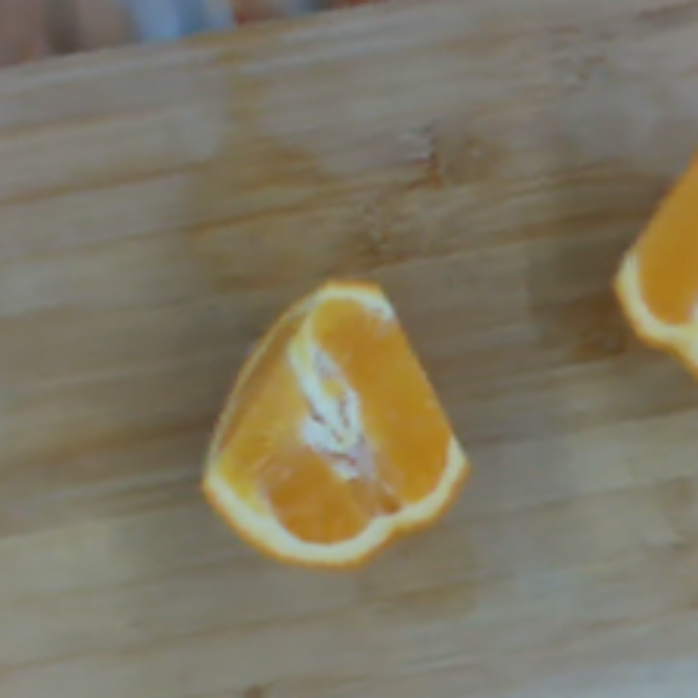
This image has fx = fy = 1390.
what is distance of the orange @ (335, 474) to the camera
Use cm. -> Roughly 39.0 centimetres
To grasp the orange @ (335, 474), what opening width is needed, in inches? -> Roughly 2.7 inches
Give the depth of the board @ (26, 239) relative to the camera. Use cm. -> Roughly 42.5 centimetres
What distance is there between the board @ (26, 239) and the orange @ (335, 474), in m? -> Roughly 0.124 metres
